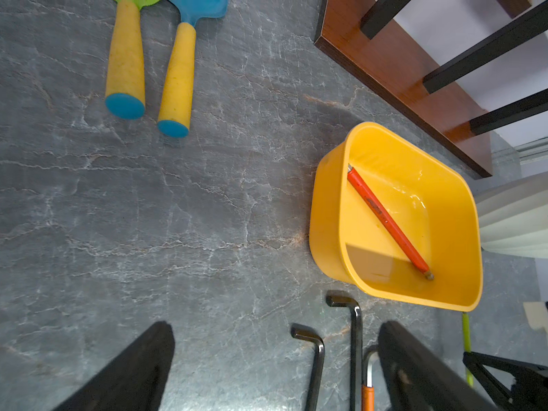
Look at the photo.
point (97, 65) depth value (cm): 18.7
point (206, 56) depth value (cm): 23.5
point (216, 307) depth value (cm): 20.2
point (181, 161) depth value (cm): 20.7
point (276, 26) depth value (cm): 28.7
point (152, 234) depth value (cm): 18.7
